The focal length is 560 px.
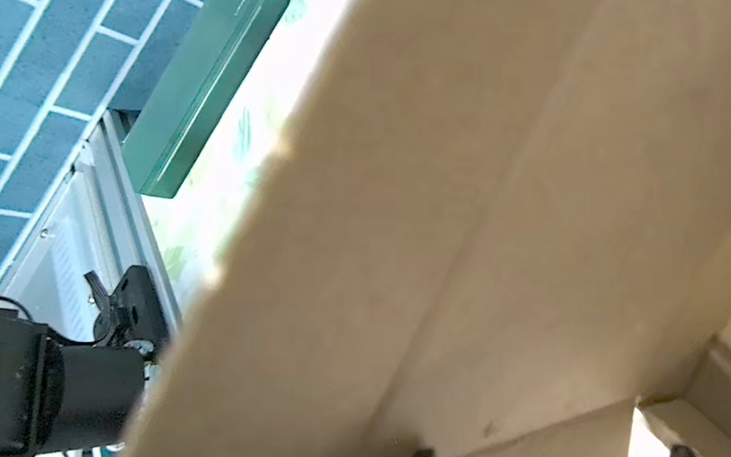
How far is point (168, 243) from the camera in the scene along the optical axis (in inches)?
21.50

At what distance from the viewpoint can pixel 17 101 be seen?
65.9 centimetres

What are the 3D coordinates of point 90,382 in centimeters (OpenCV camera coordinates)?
(-16.7, 9.0, 45.8)

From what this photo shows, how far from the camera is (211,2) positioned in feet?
1.719

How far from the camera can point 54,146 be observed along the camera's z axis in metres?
0.702

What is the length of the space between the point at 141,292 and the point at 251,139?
0.147 m

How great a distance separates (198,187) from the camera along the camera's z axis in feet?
1.734

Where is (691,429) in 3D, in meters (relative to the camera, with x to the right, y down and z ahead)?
(0.122, 0.073, 0.197)

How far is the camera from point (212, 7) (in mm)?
521

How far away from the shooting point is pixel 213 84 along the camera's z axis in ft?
1.658

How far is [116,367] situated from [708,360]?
400 mm

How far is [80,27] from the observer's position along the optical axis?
2.066ft

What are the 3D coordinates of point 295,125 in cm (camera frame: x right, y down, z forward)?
(-0.5, -0.8, 5.2)

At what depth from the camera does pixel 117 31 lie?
64.5 centimetres

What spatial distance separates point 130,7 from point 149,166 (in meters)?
0.189
